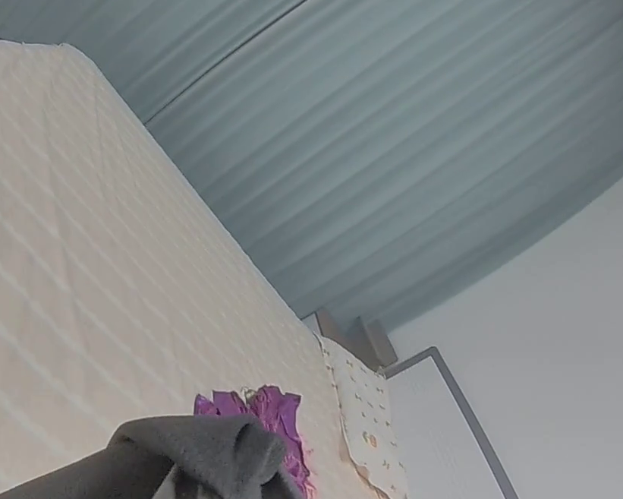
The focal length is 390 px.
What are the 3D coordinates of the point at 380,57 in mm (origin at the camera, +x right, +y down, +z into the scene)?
(328, -838, 1659)

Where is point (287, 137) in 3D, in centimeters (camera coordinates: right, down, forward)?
(-9.7, -50.7, 175.1)

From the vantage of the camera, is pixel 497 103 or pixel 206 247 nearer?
pixel 206 247

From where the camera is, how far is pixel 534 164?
198.6cm

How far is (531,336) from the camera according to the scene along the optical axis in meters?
1.739

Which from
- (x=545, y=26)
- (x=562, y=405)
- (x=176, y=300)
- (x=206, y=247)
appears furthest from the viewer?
(x=545, y=26)

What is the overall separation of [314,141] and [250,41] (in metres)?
0.527

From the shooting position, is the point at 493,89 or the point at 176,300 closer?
the point at 176,300

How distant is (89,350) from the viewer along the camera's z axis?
52.0 cm

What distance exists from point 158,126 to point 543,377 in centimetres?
198.7

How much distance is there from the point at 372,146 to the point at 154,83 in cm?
102.9

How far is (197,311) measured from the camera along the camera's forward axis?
92.7 cm

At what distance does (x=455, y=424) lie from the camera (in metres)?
1.584

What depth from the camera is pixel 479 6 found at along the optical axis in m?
1.616

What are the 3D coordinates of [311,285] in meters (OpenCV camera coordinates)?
(0.002, 0.193, 2.105)

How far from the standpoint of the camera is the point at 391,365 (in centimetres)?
202.9

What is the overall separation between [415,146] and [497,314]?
923 millimetres

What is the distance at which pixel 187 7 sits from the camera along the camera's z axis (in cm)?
144.3

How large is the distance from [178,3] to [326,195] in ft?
3.590

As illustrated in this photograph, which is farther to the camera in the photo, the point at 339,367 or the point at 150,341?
the point at 339,367

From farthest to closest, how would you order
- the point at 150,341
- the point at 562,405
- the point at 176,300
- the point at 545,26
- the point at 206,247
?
the point at 545,26 > the point at 562,405 > the point at 206,247 > the point at 176,300 > the point at 150,341

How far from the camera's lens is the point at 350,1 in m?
1.540

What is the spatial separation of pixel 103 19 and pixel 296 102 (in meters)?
0.932
